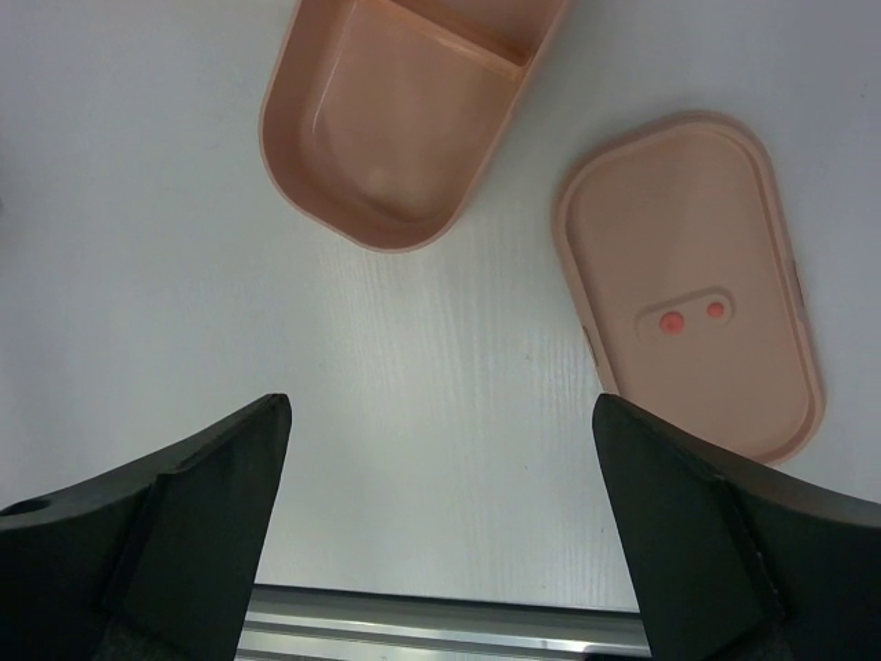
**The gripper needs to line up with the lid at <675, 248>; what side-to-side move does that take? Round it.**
0.11 meters to the right.

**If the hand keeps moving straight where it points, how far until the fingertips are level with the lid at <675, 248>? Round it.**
0.12 meters.

